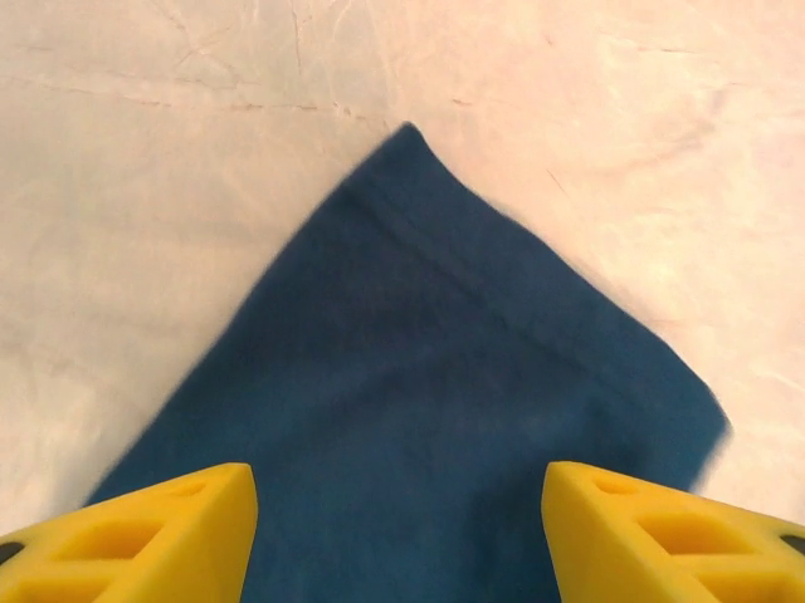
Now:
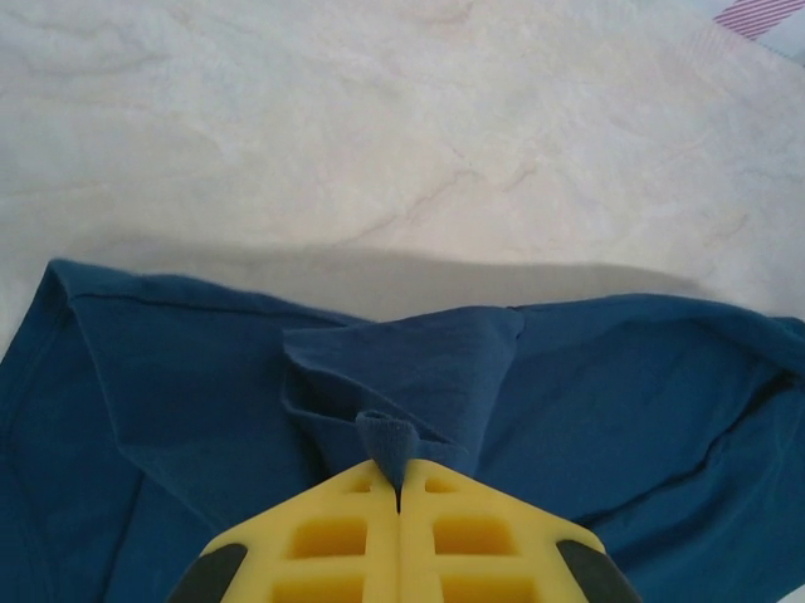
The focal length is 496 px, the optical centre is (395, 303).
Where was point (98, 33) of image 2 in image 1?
out of view
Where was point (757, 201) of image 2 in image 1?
out of view
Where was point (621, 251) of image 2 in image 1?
out of view
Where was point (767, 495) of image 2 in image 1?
out of view
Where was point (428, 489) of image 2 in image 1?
on the gripper
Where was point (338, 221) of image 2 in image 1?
out of view
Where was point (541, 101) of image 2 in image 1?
out of view
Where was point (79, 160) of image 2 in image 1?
out of view
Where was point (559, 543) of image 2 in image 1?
on the gripper
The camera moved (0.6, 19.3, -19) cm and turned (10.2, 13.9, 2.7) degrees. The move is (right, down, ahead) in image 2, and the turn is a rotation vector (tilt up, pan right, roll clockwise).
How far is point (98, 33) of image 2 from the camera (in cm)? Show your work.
In image 1: out of view, so can't triangulate
Estimated depth: about 25.4 cm
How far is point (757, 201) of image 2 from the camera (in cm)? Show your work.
In image 1: out of view, so can't triangulate
Estimated depth: about 51.3 cm
